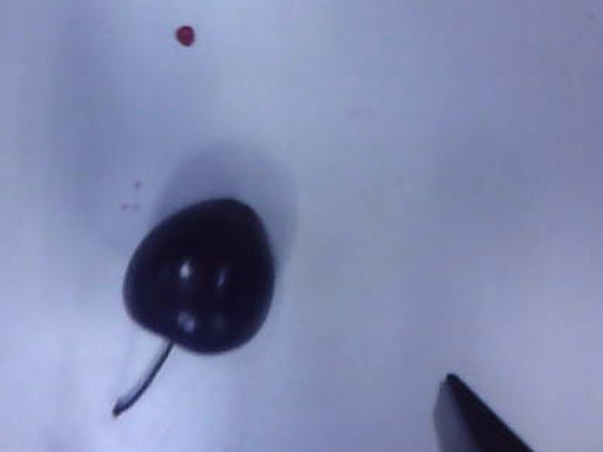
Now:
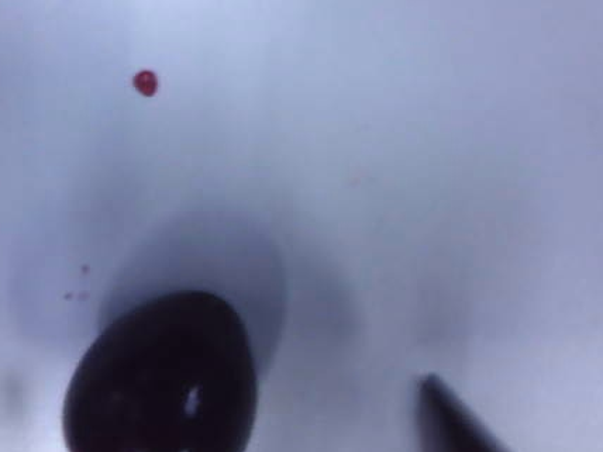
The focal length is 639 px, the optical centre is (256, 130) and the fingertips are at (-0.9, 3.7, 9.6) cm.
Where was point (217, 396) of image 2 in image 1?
[243, 275]
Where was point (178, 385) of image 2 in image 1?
[212, 264]
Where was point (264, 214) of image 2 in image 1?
[277, 155]
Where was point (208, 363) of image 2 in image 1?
[235, 250]
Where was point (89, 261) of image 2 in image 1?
[140, 178]
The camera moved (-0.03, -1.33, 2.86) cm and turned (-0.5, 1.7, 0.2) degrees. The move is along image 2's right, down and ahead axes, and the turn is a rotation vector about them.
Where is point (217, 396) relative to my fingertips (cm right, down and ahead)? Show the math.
Match in image 1: (243, 275)
Lens distortion: small
With the camera's turn undone = (243, 275) rotated by (0.5, -1.7, -0.2) degrees = (225, 269)
Parallax in y = 269 - 396 = -127 px
Pixels from centre = 269 - 130 = 139 px
Depth = (focal length * move down - pixels from centre * move ahead) / parallax = (639 * (-1.33) - 139 * 2.86) / (-127) = (-849.87 - 397.54) / (-127) = -1247.41 / (-127) = 9.8 cm
Right of the camera = (x - centre x) * depth / focal length = (217 - 256) * 9.8 / 639 = -0.6 cm
Down from the camera = (y - centre y) * depth / focal length = (396 - 130) * 9.8 / 639 = 4.1 cm
Offset = (right, down, depth) - fingertips = (-0.6, 4.1, 9.8) - (-0.9, 3.7, 9.6) = (0.3, 0.4, 0.2) cm
Would closing now pinch that exact spot? yes
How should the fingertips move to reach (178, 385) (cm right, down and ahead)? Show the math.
Match in image 1: (212, 264)
Lens distortion: small
With the camera's turn undone = (212, 264) rotated by (0.5, -1.7, -0.2) degrees = (193, 259)
Parallax in y = 259 - 385 = -126 px
Pixels from centre = 259 - 130 = 129 px
Depth = (focal length * move down - pixels from centre * move ahead) / parallax = (639 * (-1.33) - 129 * 2.86) / (-126) = (-849.87 - 368.94) / (-126) = -1218.81 / (-126) = 9.7 cm
Right of the camera = (x - centre x) * depth / focal length = (178 - 256) * 9.7 / 639 = -1.2 cm
Down from the camera = (y - centre y) * depth / focal length = (385 - 130) * 9.7 / 639 = 3.9 cm
Offset = (right, down, depth) - fingertips = (-1.2, 3.9, 9.7) - (-0.9, 3.7, 9.6) = (-0.3, 0.2, 0.1) cm
Would closing now pinch that exact spot? yes
